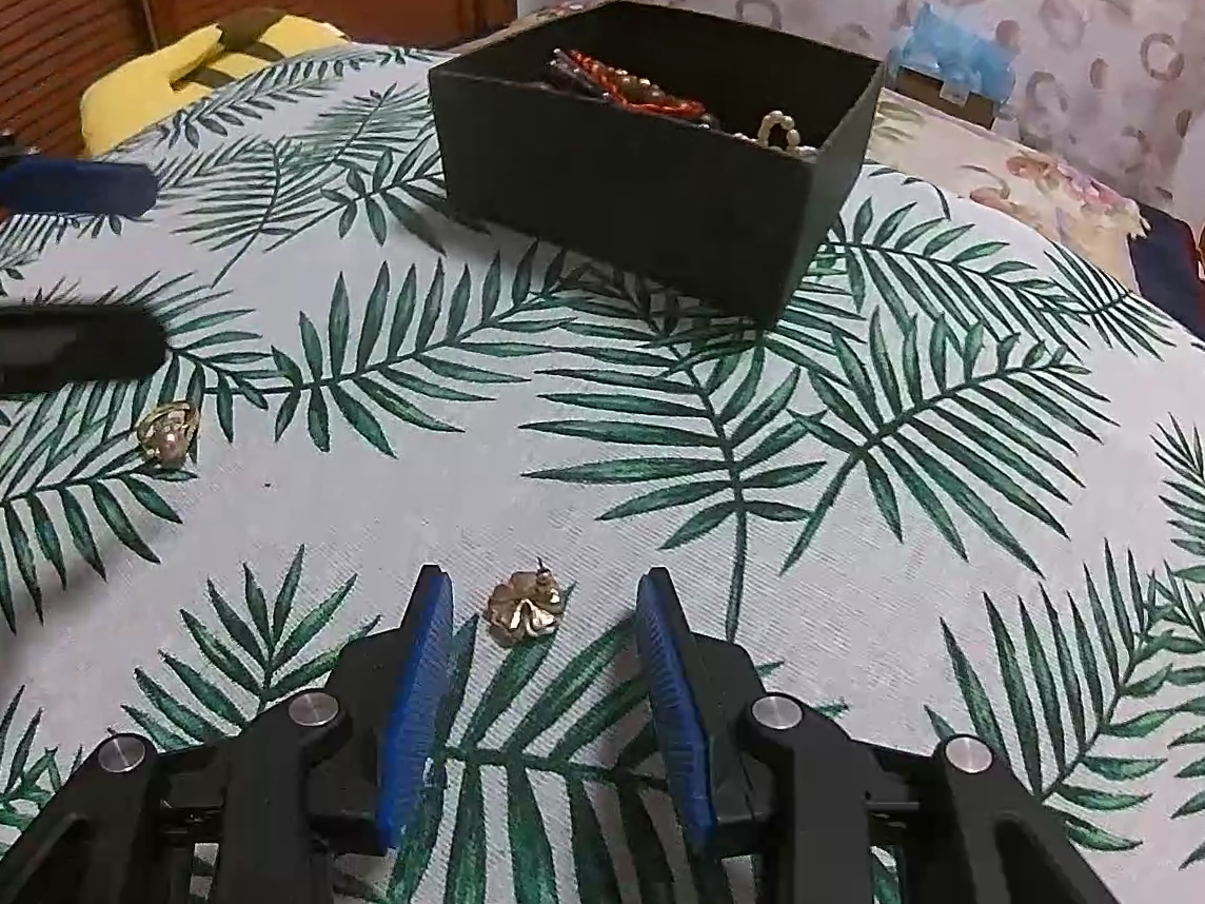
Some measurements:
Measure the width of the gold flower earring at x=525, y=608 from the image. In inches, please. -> 0.7 in.
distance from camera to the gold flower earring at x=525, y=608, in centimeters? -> 12.9 cm.
